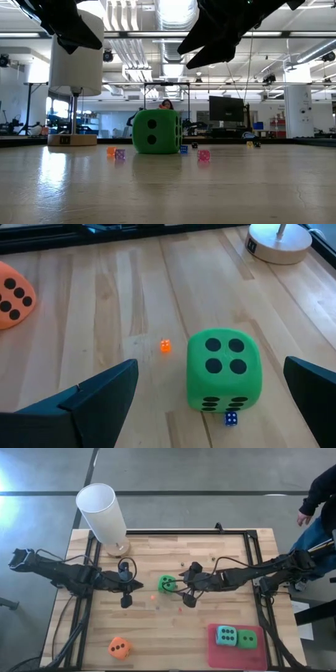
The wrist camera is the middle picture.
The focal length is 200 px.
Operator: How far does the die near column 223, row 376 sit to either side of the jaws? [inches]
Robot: right by 0.6 in
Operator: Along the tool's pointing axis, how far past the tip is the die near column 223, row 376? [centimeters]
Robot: about 7.7 cm
